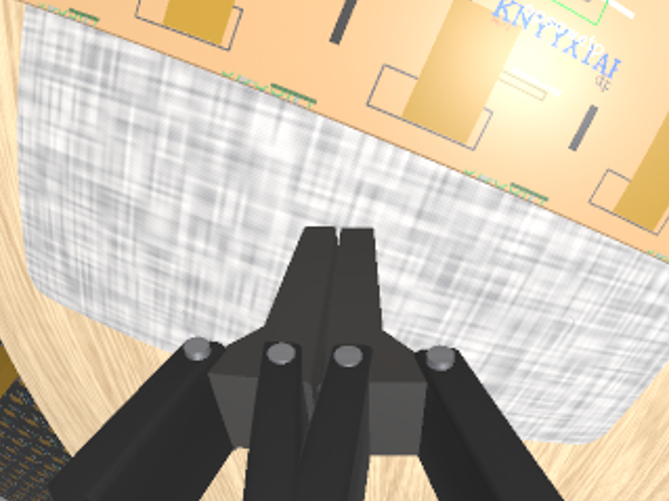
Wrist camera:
The scene depth at the spot at 59,166 is 0.212 metres.
The distance of the spot at 53,51 from the spot at 424,342 is about 0.245 metres.
The depth of the spot at 53,51 is 0.179 metres.
The nearer to the camera, of the spot at 420,160 and the spot at 401,309, is the spot at 420,160.
In camera coordinates, the spot at 227,193 has a depth of 0.205 metres.
A straight line from the spot at 227,193 to the spot at 59,166 would be 0.102 metres long.
The scene depth at the spot at 424,342 is 0.237 metres.
